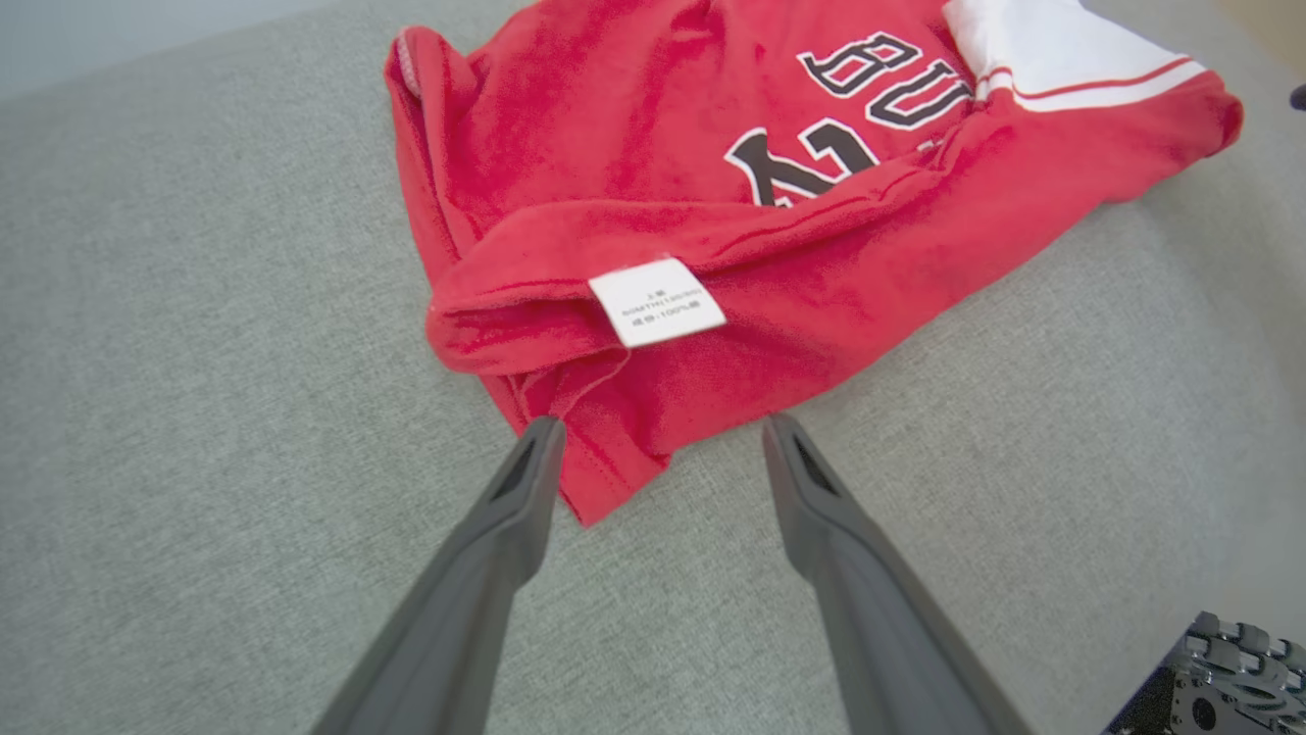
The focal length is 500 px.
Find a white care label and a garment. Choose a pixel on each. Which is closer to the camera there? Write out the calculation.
White care label: at (659, 304), depth ≈ 13.0 cm
Garment: at (845, 149), depth ≈ 21.6 cm
Depths: 13.0 < 21.6
Answer: white care label
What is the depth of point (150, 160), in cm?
19.2
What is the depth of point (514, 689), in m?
0.141
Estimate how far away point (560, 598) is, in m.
0.150
